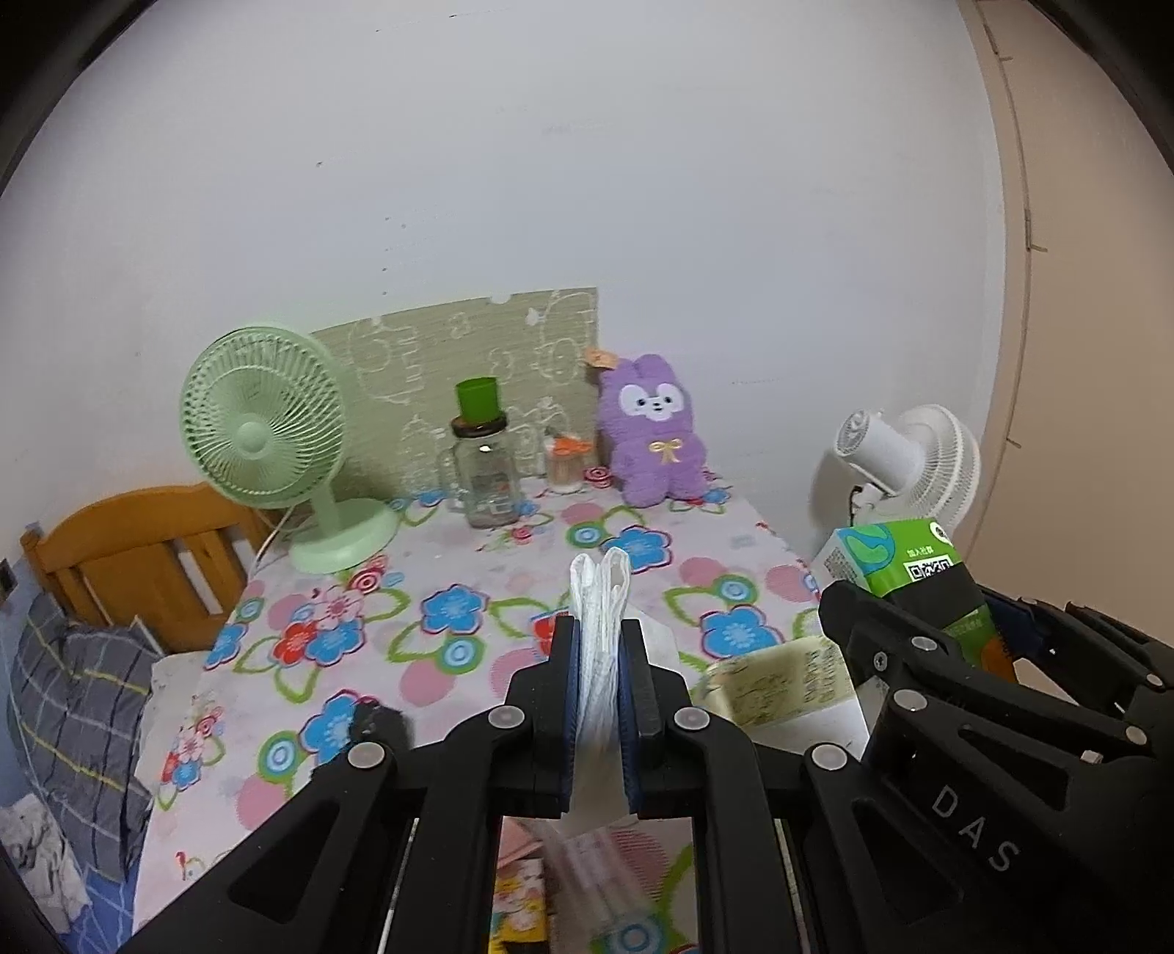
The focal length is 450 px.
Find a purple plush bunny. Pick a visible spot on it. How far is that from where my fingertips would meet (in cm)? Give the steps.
Where the fingertips would meet: at (591, 630), depth ≈ 13.1 cm
Purple plush bunny: at (646, 412), depth ≈ 58.9 cm
Forward = object depth - fingertip depth = 58.9 - 13.1 = 45.8 cm
Right of the fingertips ≈ 7.2 cm
Down from the fingertips ≈ -16.9 cm
Total distance = √(forward² + right² + down²) = √(45.8² + 7.2² + (-16.9)²) = 49.3 cm
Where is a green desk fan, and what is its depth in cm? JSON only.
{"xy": [263, 412], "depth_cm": 35.5}
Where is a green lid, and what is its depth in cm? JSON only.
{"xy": [478, 398], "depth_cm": 50.7}
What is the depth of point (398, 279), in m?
0.521
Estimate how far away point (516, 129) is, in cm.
44.5
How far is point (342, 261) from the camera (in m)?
0.485
